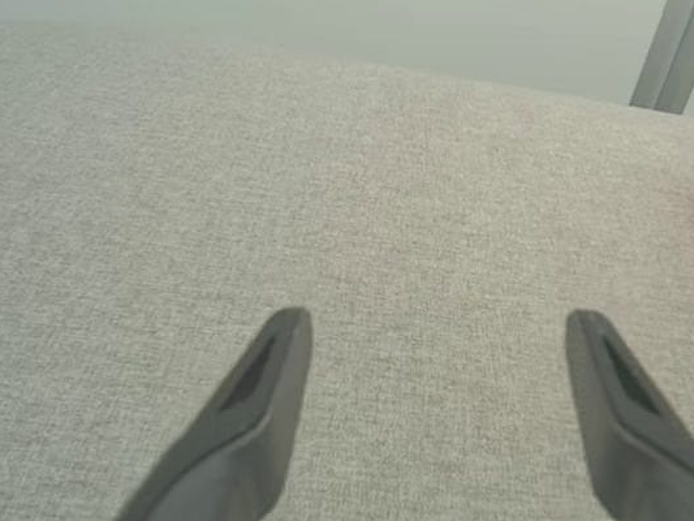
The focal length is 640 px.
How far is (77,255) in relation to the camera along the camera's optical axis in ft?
0.80

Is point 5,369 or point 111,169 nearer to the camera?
point 5,369

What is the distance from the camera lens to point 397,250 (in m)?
0.26

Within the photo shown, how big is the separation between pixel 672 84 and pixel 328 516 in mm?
720

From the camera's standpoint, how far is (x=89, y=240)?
250mm

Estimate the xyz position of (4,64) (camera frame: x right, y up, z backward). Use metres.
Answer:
(-0.186, 0.107, -0.377)

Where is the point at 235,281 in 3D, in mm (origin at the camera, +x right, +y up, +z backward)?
(-39, -8, -237)

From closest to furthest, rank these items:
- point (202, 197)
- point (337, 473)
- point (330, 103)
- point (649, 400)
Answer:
point (649, 400), point (337, 473), point (202, 197), point (330, 103)

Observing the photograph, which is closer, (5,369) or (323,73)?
(5,369)

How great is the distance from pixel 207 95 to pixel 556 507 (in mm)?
276

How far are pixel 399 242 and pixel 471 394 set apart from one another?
0.08m

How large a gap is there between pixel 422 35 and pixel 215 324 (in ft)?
1.93

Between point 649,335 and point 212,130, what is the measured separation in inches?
8.69

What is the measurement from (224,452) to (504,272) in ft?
0.62

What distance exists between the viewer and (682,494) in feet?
0.23

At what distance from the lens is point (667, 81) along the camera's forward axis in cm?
71.5

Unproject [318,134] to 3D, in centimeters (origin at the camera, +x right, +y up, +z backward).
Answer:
(-1.3, 6.3, -33.0)

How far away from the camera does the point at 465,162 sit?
0.32 meters

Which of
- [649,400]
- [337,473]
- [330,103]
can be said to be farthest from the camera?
[330,103]

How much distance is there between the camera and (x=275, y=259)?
24.8cm

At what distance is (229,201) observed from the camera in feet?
0.91

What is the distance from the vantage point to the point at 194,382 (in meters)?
0.20

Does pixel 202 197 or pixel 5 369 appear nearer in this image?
pixel 5 369
